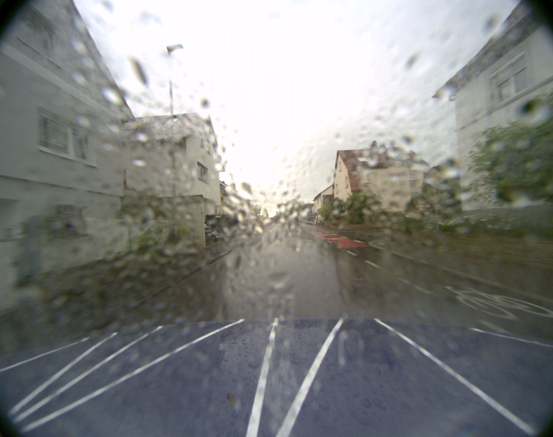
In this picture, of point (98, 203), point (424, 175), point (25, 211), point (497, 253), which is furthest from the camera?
point (424, 175)

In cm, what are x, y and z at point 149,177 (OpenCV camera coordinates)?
(-858, -289, 1298)

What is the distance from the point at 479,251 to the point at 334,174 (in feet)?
84.6

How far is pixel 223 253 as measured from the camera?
9.57 metres

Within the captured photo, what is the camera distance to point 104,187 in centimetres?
711

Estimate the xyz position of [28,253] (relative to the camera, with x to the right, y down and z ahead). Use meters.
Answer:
(-4.27, 0.56, 3.33)

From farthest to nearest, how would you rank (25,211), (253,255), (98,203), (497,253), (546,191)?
(253,255) > (98,203) > (497,253) > (25,211) > (546,191)

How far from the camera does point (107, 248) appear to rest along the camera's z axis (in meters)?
4.84

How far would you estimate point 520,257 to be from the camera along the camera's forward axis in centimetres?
492

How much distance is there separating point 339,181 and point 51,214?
93.4 ft

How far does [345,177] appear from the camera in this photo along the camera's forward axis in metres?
26.1

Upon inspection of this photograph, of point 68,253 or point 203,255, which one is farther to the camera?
point 203,255

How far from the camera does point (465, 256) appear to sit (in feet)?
21.0

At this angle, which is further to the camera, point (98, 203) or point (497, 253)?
point (98, 203)

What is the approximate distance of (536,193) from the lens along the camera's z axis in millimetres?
4794

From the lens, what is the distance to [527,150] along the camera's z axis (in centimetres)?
459

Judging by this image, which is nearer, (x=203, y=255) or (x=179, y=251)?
(x=179, y=251)

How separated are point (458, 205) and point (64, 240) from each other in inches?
568

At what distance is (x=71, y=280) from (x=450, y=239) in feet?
35.8

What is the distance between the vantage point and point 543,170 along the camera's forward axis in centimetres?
437

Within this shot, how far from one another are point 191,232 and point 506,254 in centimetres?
1182

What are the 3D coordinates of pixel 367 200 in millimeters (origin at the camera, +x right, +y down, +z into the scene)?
(9092, -2076, 19699)

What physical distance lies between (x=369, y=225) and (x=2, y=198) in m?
22.0
